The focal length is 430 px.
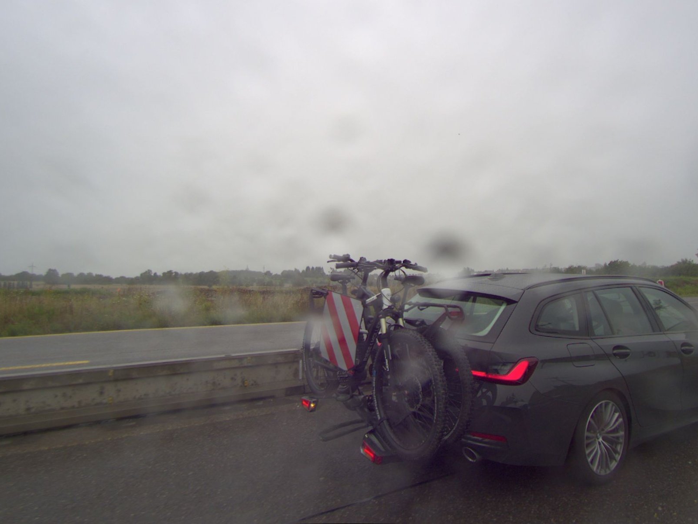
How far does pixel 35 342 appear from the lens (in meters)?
8.21

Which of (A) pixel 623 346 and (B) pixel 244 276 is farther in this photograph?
(A) pixel 623 346

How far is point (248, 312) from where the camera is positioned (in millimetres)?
2334

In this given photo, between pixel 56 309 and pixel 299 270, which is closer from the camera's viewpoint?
pixel 299 270

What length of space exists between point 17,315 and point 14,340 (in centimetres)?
354

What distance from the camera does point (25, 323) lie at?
1063cm

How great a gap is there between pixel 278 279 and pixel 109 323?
422 inches

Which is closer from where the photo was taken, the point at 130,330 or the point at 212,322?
the point at 130,330

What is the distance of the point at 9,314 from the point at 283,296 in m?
12.3

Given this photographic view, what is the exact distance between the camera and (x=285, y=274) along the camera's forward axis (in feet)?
7.94

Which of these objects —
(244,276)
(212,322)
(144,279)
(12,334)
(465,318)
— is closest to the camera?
(244,276)

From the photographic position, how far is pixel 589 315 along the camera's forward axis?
10.7ft

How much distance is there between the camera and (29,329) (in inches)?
412

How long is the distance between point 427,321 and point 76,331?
367 inches

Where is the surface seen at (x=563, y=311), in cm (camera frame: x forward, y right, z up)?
(338, 170, -37)

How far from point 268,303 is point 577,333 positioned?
2.62 meters

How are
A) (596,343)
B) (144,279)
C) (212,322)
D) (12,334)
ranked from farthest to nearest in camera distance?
(144,279) > (212,322) > (12,334) > (596,343)

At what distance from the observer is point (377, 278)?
3.31 metres

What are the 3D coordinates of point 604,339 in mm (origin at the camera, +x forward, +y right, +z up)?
(3172, 1894, -549)

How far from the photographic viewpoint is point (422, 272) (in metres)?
3.33

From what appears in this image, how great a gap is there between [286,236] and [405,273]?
1544mm

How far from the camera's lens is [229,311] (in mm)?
2551

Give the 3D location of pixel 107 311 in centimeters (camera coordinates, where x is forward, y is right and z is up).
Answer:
(1248, -699, -139)
